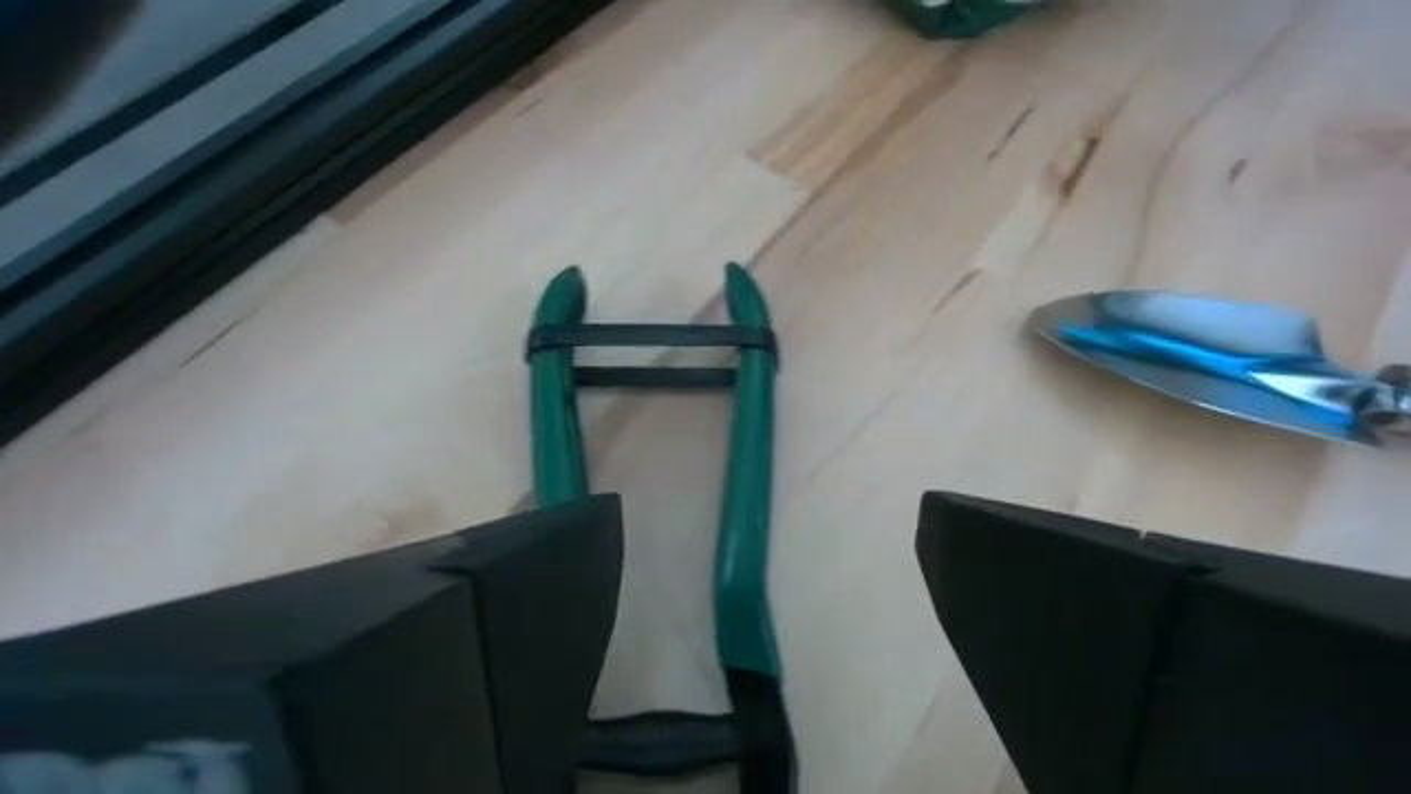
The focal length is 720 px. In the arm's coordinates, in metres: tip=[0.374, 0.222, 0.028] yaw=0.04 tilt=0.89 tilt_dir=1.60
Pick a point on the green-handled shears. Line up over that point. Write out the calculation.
Green-handled shears: pixel (748, 475)
Going straight down, the gripper lands at: (766, 576)
Error right in the picture: about -0.002 m
Error up in the picture: about 0.018 m
Picture right, in the arm's axes = (cos(yaw), sin(yaw)) = (cos(0.04), sin(0.04)) = (0.999, 0.040)
Picture up, in the arm's axes = (-sin(yaw), cos(yaw)) = (-0.040, 0.999)
Move = error right * picture right + error up * picture up = -0.002 * (0.999, 0.040) + 0.018 * (-0.040, 0.999) = (-0.003, 0.018) m
Target = tip + move = (0.374, 0.222) + (-0.003, 0.018) = (0.371, 0.240) m
Length of the move = sqrt((-0.003)^2 + 0.018^2) = 0.018 m
Lined up to begin with (within 0.02 m)? 0.018 < 0.02, so yes
